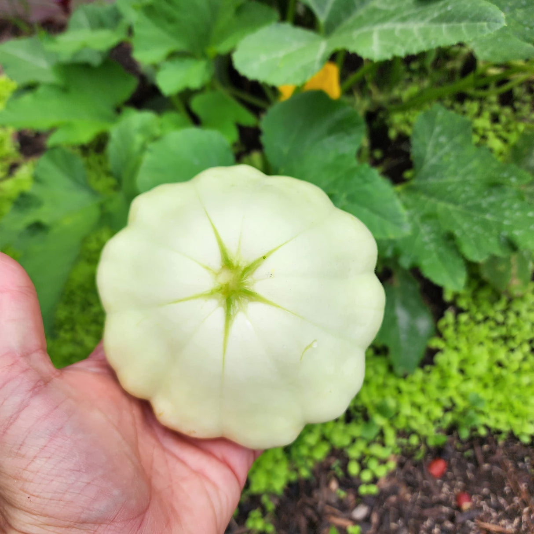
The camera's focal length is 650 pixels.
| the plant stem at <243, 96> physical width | 0.4 inches |
